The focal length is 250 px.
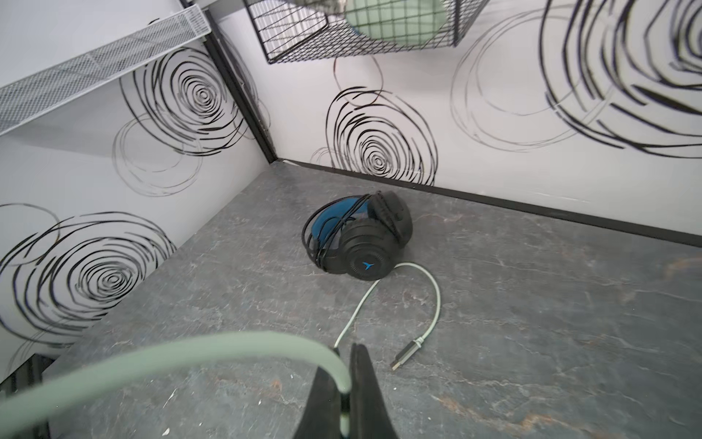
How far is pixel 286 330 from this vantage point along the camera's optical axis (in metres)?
0.412

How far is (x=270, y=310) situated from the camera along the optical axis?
1.468 ft

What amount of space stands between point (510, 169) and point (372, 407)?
1.652 feet

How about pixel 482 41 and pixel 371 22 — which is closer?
pixel 371 22

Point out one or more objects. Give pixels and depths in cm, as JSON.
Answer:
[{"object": "black headset", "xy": [365, 243], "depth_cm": 36.9}]

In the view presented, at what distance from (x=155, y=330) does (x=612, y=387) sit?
2.310ft

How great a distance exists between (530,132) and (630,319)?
0.267 meters

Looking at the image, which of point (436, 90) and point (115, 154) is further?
point (115, 154)

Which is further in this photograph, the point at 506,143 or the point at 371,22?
the point at 506,143

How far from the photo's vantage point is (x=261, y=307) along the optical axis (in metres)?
0.458

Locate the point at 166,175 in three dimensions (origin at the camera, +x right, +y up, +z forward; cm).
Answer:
(-47.5, 10.8, 66.0)

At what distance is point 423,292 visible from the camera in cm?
38.9

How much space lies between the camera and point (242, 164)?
817mm

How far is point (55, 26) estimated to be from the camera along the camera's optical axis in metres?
0.468

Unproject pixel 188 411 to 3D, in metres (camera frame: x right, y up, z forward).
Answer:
(-0.234, -0.274, 0.370)

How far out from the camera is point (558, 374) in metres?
0.280

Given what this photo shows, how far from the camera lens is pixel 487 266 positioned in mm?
386

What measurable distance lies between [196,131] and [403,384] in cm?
75.6
